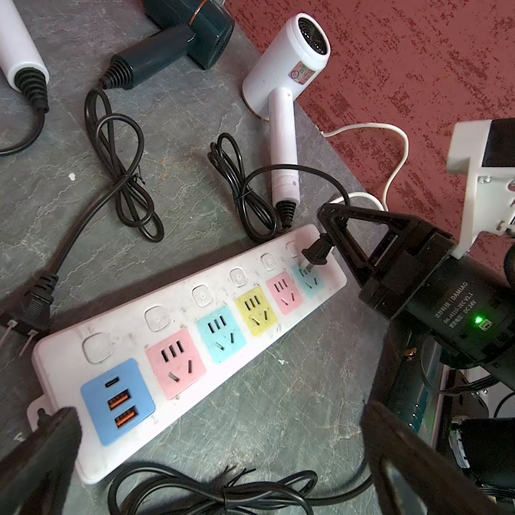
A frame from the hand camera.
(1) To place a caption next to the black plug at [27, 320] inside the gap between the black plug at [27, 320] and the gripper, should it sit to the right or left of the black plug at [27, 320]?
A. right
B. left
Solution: A
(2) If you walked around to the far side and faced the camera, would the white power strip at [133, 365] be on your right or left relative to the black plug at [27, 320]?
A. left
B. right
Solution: A
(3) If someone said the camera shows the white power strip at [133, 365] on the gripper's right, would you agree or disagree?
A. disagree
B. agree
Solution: A
